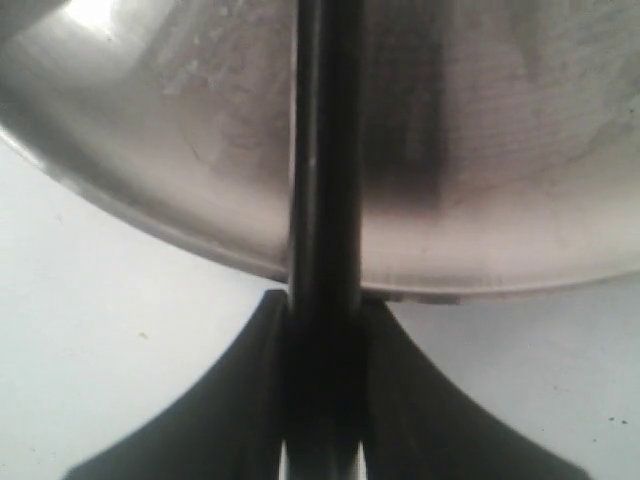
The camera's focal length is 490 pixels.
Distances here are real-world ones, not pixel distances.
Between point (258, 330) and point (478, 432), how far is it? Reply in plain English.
Looks like 45 mm.
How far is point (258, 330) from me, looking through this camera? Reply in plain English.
It's 96 mm away.
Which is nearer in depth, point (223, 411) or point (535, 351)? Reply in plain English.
It's point (223, 411).
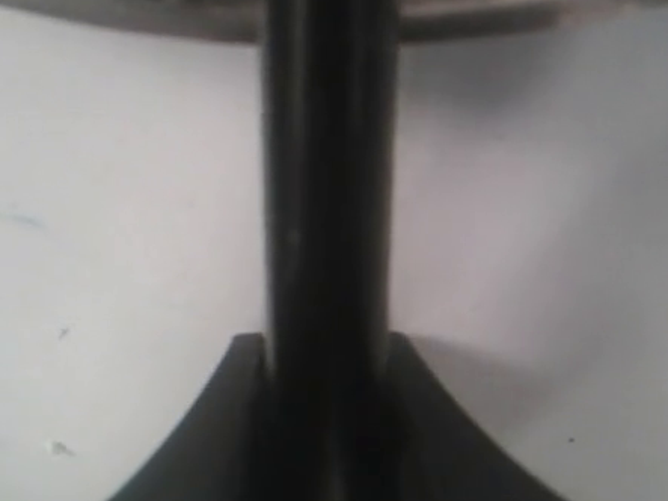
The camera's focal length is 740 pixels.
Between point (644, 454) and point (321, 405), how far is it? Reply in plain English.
Looks like 80 mm.
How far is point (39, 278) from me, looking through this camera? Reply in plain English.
It's 131 mm away.
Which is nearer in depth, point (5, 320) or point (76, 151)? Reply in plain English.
It's point (76, 151).
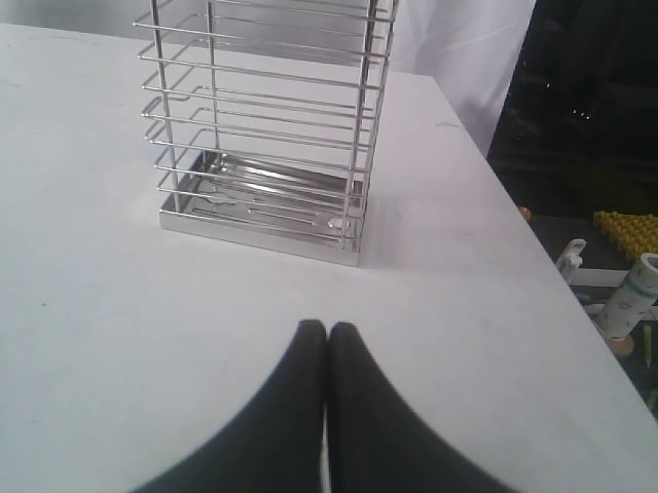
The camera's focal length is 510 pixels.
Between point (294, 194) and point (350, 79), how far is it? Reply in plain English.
Looks like 302 mm.
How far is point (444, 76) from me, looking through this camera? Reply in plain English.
It's 823 mm away.
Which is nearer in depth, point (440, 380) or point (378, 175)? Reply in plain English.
It's point (440, 380).
